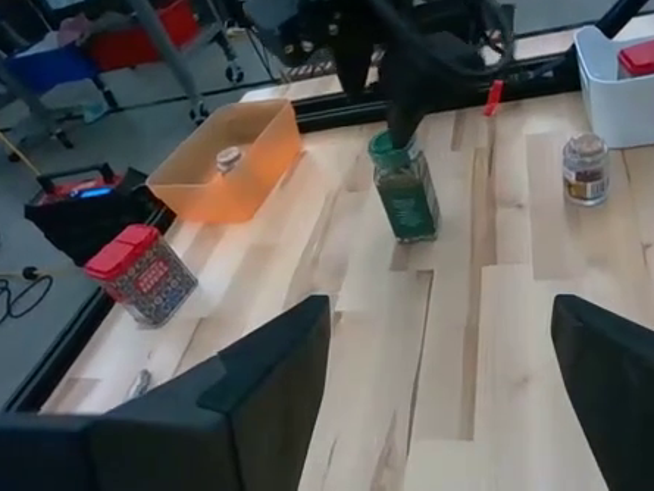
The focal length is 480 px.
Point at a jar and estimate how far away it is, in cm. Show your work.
Position in the image: (406, 190)
Edges: (378, 193), (431, 179)
Apparent span = √((431 − 378)² + (193 − 179)²) = 55 px
True span ≈ 5.0 cm
Distance = focal length × true span ÷ apparent span = 480 × 5.0 ÷ 55 = 43.6 cm
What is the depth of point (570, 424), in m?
0.310
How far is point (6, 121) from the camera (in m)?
3.968
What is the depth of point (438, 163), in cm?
56.2
